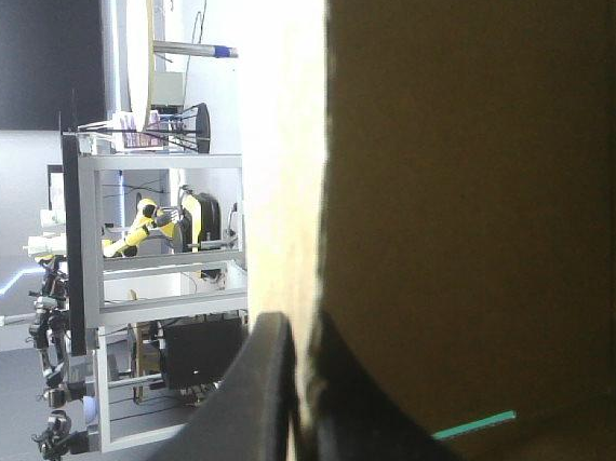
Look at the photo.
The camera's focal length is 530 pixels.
Depth estimate for point <70, 70>, please.
Options: 2.9 m | 1.7 m | 4.9 m | 1.0 m
4.9 m
Tell me how far into the scene point <126, 245> sits, measured from the camera.
Options: 1.6 m | 5.4 m | 2.9 m | 10.1 m
5.4 m
From where the camera is, is point <245, 441> the more distant one compared to point <158, 109>?
Options: Yes | No
No
Camera-wise, point <316, 322> or point <133, 199>, which is closer?
Options: point <133, 199> | point <316, 322>
point <316, 322>
